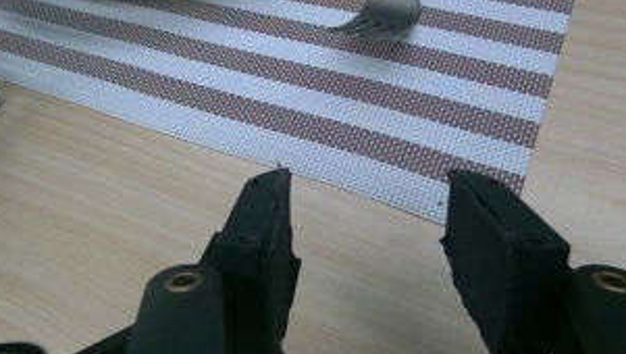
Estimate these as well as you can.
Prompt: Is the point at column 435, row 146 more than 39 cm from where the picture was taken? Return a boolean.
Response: false

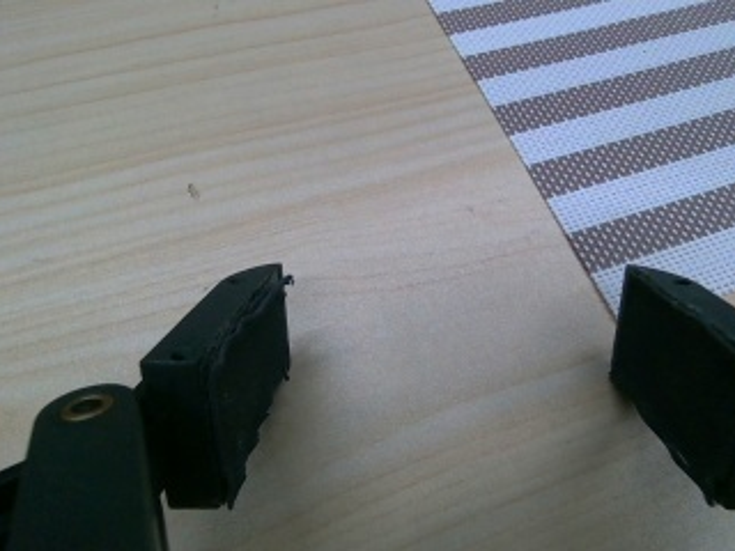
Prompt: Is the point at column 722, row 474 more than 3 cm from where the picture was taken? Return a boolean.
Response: true

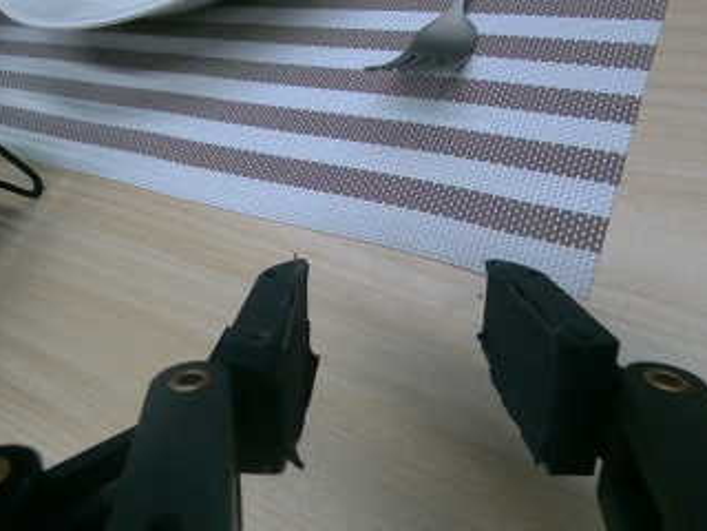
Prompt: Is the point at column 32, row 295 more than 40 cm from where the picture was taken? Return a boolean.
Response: false

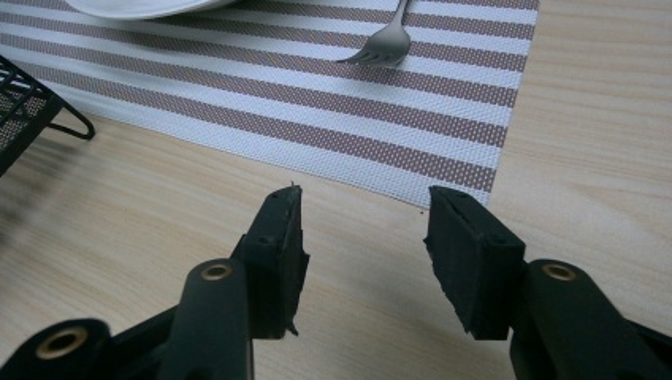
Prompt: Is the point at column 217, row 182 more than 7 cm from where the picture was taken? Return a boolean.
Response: true

